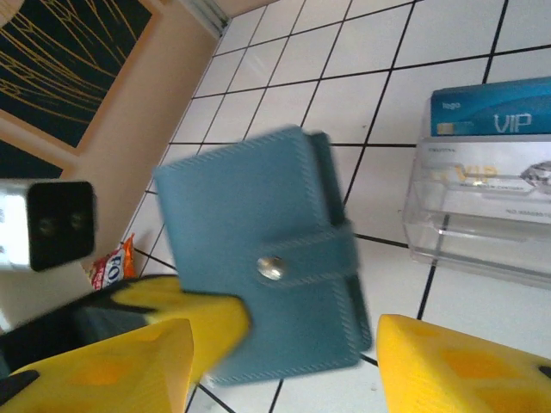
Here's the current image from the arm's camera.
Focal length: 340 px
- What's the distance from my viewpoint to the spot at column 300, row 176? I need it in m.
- 0.133 meters
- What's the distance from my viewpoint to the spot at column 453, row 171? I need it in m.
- 0.248 meters
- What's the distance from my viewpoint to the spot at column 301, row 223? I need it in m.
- 0.135 meters
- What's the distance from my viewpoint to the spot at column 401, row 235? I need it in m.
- 0.299 meters
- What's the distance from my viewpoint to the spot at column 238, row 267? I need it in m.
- 0.144 meters
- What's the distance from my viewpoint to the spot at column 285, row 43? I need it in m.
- 0.537 meters
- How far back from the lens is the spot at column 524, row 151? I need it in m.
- 0.215 meters
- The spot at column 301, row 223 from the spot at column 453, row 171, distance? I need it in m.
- 0.168 meters
